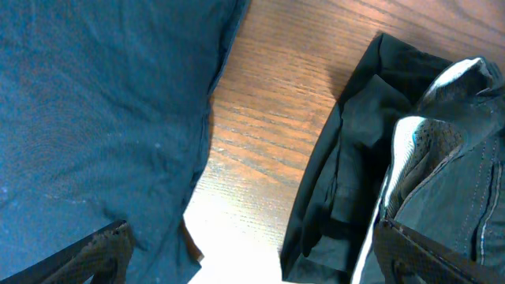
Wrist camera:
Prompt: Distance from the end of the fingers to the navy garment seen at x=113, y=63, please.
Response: 16.5 centimeters from the fingertips.

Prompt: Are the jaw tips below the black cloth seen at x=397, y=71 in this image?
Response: Yes.

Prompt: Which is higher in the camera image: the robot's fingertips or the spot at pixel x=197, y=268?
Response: In the camera image, the robot's fingertips appear higher than the spot at pixel x=197, y=268.

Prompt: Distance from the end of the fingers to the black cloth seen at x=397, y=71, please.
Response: 26.3 centimeters from the fingertips.

